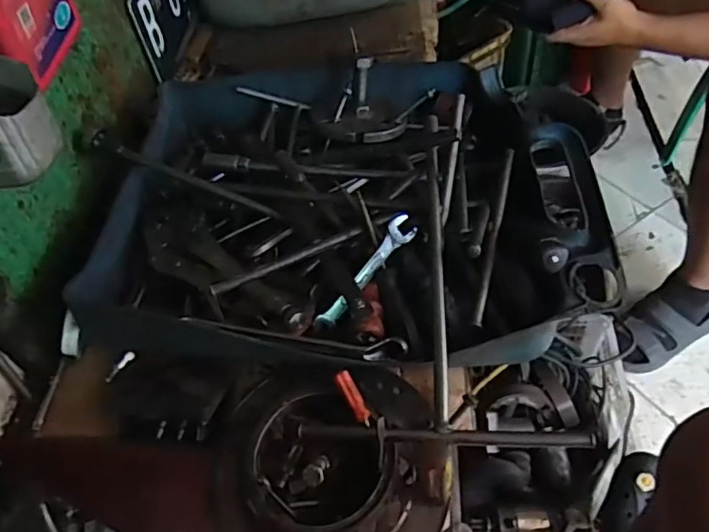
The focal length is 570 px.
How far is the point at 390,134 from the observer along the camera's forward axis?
61.2 centimetres

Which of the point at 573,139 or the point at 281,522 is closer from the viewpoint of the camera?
the point at 281,522

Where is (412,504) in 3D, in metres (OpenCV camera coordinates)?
(0.042, 0.174, 0.416)

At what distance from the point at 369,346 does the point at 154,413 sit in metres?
0.176

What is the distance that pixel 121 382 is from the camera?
502 mm

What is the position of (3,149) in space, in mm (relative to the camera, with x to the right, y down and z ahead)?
(-211, -70, 343)

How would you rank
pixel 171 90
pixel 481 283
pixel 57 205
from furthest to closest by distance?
pixel 171 90 > pixel 57 205 > pixel 481 283

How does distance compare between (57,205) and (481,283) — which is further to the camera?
(57,205)

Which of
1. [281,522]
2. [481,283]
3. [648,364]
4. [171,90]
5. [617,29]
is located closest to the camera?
[281,522]

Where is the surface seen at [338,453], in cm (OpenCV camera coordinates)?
(-1.2, 13.6, 41.3)

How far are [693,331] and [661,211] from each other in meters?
0.399

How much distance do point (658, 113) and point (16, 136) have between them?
1.968 meters

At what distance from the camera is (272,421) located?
43.0 cm

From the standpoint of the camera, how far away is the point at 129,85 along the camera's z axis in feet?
2.268

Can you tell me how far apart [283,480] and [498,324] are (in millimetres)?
212

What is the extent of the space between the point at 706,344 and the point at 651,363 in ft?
0.486

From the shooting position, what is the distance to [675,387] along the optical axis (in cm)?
111.9

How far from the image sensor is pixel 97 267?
0.501 meters

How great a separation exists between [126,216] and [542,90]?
1.267 meters

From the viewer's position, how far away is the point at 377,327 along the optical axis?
0.466 meters

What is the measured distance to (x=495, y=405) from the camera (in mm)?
960

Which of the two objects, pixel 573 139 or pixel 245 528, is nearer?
pixel 245 528

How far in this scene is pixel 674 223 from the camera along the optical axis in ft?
4.449
